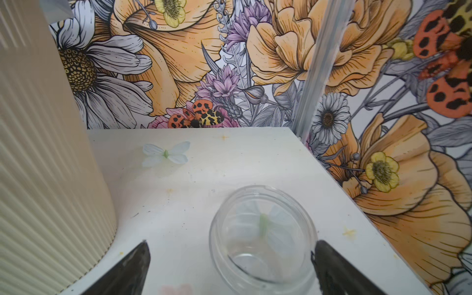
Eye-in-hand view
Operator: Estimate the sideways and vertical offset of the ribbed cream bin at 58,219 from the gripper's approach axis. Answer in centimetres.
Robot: You'd move 14.9cm to the left and 2.1cm down.
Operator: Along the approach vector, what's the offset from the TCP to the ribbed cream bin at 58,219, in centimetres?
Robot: The ribbed cream bin at 58,219: 3.9cm.
